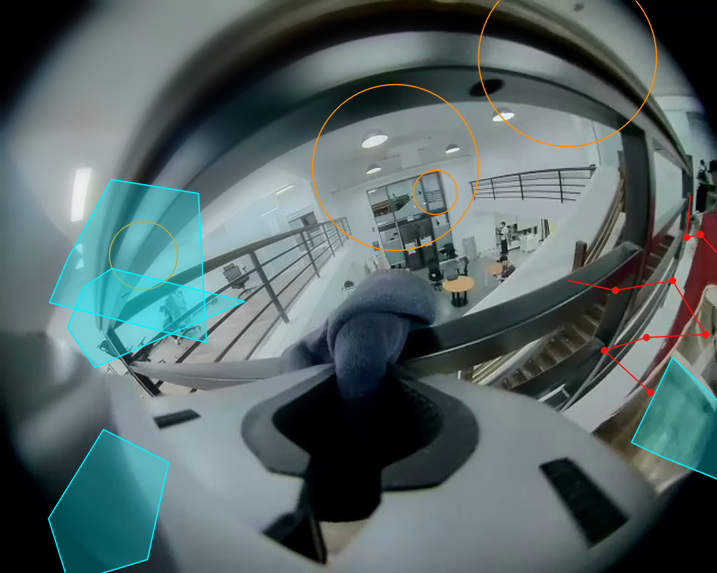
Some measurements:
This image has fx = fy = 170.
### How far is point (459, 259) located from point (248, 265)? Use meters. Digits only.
9.02

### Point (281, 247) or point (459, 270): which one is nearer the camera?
point (281, 247)

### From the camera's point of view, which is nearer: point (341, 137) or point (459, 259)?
point (341, 137)

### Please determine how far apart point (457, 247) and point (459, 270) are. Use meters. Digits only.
2.00

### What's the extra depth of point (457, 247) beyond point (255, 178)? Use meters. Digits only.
3.20

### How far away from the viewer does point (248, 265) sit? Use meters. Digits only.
4.88

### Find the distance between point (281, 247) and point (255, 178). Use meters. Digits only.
2.44

